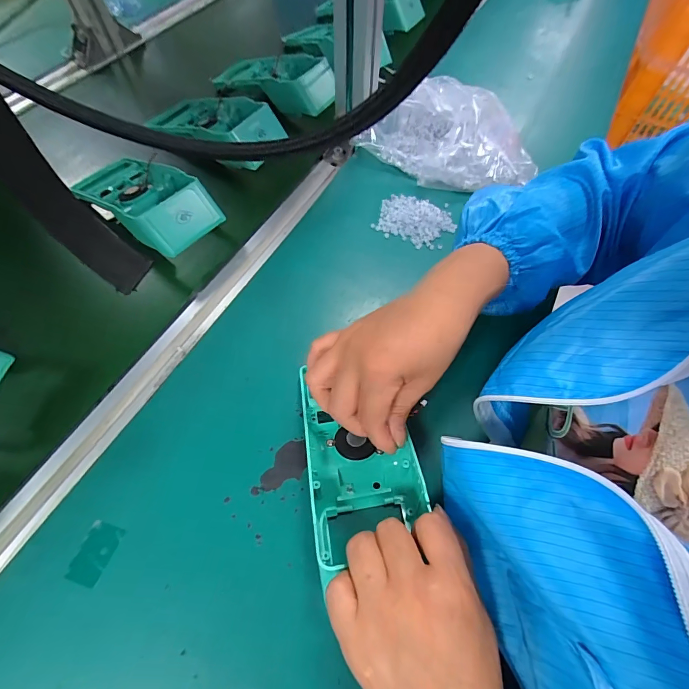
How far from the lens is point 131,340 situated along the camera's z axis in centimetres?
37.6

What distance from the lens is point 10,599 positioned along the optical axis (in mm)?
261

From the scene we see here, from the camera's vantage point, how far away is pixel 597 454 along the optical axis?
20.7 centimetres

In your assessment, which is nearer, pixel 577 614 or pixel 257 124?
pixel 577 614

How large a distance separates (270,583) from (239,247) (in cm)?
33.9

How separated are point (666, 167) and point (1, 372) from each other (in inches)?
21.71

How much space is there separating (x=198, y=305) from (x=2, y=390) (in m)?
0.180

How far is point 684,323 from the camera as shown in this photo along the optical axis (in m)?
0.179

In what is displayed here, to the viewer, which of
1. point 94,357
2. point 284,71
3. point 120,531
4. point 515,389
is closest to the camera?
point 515,389

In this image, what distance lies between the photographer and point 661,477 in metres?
0.182

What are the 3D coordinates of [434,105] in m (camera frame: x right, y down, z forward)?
(0.118, -0.309, 0.483)

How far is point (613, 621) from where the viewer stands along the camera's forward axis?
0.145 m

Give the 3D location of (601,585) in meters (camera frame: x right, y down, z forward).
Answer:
(0.116, 0.109, 0.155)

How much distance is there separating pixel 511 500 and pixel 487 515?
0.016 metres

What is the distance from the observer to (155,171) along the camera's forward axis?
446 millimetres

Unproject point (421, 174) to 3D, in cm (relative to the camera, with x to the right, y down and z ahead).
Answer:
(10.0, -21.7, 47.4)

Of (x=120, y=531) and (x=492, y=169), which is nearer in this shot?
(x=120, y=531)

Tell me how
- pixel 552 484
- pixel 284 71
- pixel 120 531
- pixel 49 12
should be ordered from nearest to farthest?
1. pixel 552 484
2. pixel 120 531
3. pixel 284 71
4. pixel 49 12

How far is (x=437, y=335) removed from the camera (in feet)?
0.783

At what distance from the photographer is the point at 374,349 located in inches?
9.22

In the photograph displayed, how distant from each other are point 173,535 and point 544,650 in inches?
9.98

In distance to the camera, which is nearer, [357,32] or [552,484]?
[552,484]

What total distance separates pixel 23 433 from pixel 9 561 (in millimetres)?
103
